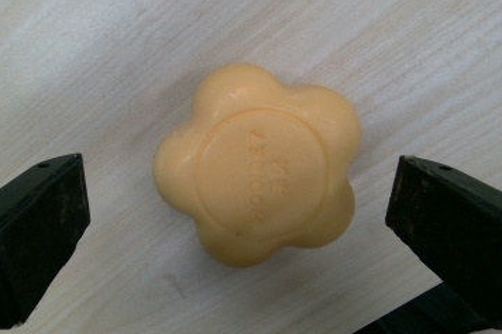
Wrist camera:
Could you tell me the width of the flower-shaped orange soap bar? (in centimetres)
roughly 6.0 centimeters

What's the depth to the flower-shaped orange soap bar? (in centimetres)
roughly 8.6 centimeters

